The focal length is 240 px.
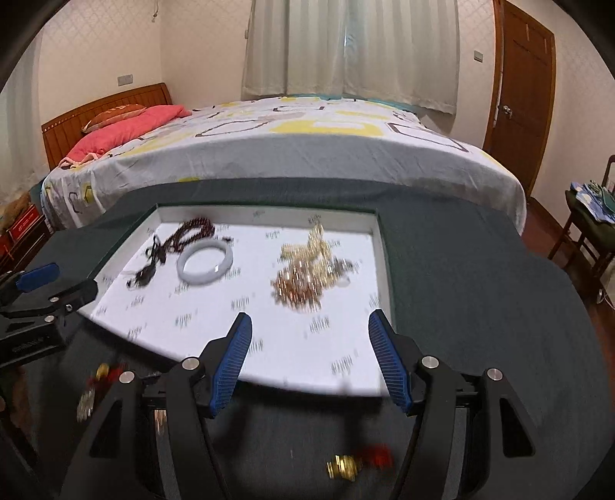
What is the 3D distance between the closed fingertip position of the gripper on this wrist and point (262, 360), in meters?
0.072

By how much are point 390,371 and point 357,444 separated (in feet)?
0.298

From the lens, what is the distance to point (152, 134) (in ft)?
2.798

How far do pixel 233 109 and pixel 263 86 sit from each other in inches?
22.24

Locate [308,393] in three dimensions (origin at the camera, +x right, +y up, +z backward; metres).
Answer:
(-0.002, -0.098, -0.151)

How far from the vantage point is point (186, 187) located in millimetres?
450

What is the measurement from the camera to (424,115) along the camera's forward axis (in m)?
1.433

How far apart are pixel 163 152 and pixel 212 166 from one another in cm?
17.8

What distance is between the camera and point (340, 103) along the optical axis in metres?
1.236

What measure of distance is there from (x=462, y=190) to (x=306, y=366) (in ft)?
1.561

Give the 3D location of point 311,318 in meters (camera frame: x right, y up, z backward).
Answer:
(0.000, -0.053, -0.201)

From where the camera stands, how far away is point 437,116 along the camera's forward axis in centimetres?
141.5

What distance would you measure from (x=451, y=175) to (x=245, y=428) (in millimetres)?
532

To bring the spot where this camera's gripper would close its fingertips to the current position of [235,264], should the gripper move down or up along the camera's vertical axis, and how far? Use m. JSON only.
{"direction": "up", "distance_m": 0.030}

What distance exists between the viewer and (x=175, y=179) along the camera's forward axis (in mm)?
507

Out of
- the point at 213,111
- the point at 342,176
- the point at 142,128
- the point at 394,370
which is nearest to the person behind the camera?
the point at 394,370

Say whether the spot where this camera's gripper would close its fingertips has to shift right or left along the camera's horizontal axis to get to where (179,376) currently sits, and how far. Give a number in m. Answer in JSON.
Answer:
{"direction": "left", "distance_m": 0.046}

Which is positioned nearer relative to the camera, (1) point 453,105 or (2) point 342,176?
(2) point 342,176

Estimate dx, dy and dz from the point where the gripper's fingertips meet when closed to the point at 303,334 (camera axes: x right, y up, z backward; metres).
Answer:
(-0.007, -0.027, -0.059)

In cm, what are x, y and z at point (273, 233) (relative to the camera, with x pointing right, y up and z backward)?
(-4.6, 3.1, -29.2)

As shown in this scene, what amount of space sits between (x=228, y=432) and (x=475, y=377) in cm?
15.6

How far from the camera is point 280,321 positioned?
0.650 feet

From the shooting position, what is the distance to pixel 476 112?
1.291m

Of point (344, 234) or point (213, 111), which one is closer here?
point (344, 234)

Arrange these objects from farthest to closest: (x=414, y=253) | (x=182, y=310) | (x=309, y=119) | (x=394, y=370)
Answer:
(x=309, y=119), (x=414, y=253), (x=182, y=310), (x=394, y=370)

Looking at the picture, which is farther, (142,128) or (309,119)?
(142,128)

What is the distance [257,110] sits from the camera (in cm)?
90.5
